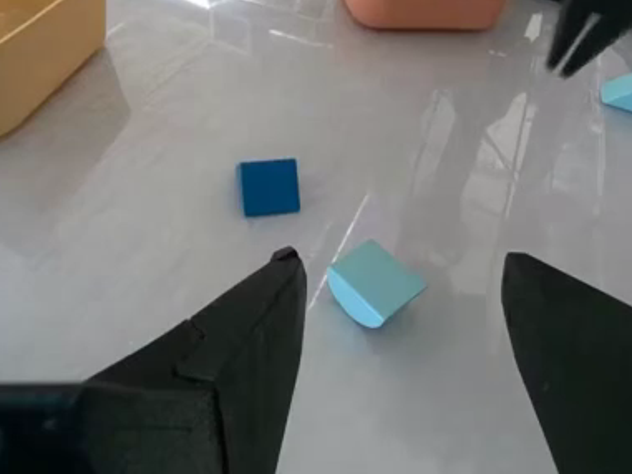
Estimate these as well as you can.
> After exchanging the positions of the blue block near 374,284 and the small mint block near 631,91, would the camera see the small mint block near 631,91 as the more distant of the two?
no
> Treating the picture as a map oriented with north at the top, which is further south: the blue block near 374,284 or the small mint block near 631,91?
the blue block
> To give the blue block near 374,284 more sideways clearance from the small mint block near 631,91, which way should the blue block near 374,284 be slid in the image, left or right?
left
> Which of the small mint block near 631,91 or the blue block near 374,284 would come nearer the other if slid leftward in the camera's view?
the small mint block
